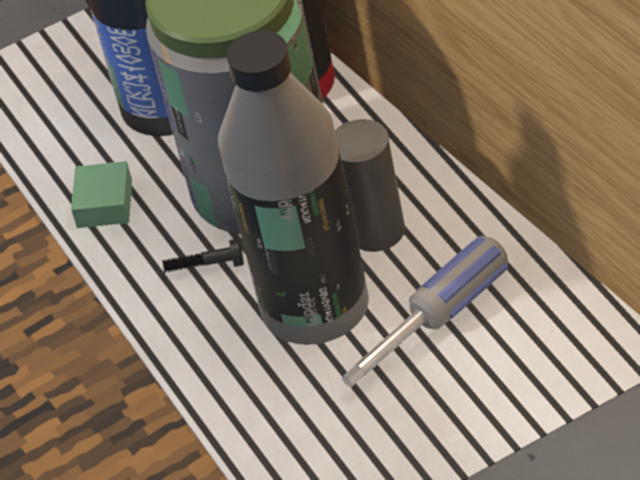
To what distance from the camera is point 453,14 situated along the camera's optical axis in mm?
1423

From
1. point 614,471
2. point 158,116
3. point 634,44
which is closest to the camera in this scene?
point 634,44

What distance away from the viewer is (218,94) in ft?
4.67

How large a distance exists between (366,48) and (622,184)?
24.1cm

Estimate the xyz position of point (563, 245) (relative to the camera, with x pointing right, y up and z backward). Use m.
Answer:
(0.130, -0.003, -1.463)

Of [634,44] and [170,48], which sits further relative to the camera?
[170,48]

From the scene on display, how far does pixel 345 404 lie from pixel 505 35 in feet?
0.68

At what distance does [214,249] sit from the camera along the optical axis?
1.51 m

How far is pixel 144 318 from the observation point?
1.48 m

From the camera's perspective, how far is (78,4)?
166.6cm

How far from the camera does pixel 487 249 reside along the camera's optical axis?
4.737 feet

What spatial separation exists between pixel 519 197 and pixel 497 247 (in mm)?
45

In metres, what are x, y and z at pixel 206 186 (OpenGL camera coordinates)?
(-0.062, 0.029, -1.484)

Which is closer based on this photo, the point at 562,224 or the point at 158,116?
the point at 562,224

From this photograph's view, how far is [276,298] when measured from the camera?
142.7cm

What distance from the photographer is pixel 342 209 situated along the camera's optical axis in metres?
1.40

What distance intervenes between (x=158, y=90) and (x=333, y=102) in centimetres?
10.2
